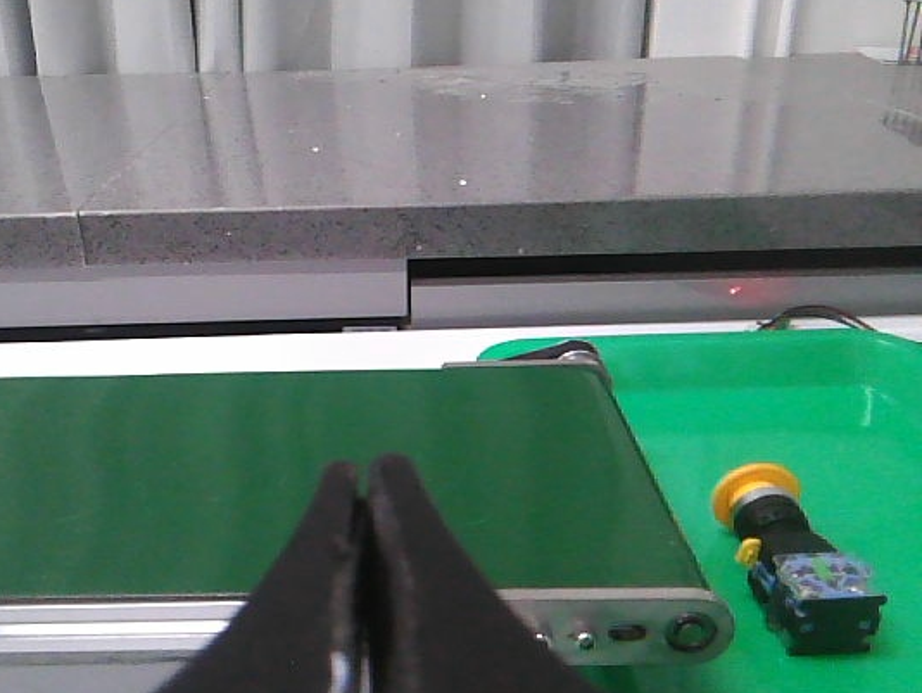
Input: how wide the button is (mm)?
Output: ~36 mm
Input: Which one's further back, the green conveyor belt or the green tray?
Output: the green tray
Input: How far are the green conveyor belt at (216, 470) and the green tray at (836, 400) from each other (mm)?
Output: ~374 mm
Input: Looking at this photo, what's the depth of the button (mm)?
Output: ~346 mm
